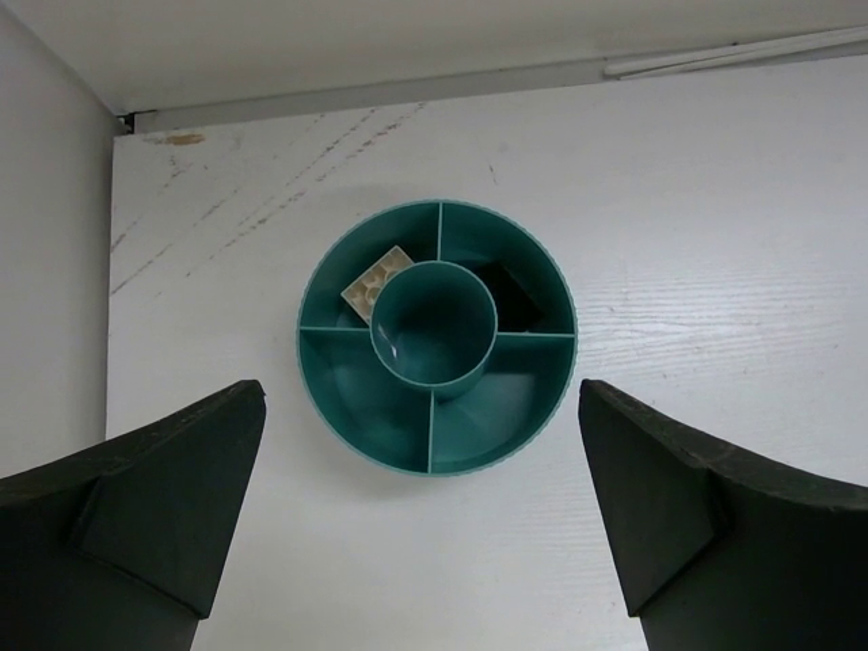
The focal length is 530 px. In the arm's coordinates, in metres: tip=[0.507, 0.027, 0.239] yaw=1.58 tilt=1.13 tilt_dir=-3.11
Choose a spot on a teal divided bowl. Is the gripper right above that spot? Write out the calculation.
Teal divided bowl: pixel (438, 389)
Going straight down, the gripper lands at: (441, 430)
Error right in the image ≈ 0.002 m
Error up in the image ≈ 0.015 m
Image right, in the arm's axes = (cos(yaw), sin(yaw)) = (cos(1.58), sin(1.58)) = (-0.009, 1.000)
Image up, in the arm's axes = (-sin(yaw), cos(yaw)) = (-1.000, -0.009)
Move = error right × image right + error up × image up = 0.002 × (-0.009, 1.000) + 0.015 × (-1.000, -0.009) = (-0.015, 0.002) m
Target = tip + move = (0.507, 0.027) + (-0.015, 0.002) = (0.492, 0.029) m
Distance to move = √((-0.015)² + 0.002²) = 0.015 m
Lined up (within 0.02 m)? 0.015 < 0.02, so yes
